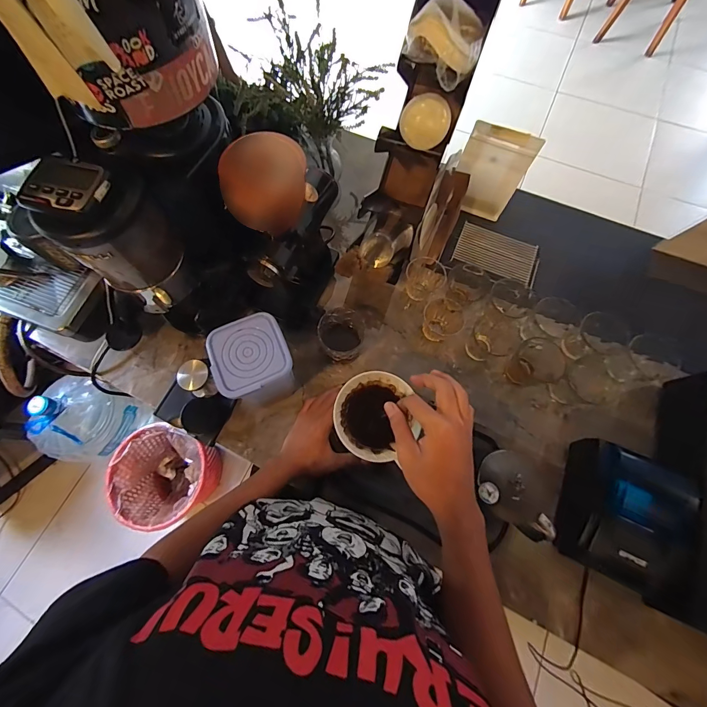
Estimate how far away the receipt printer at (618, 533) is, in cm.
52.1
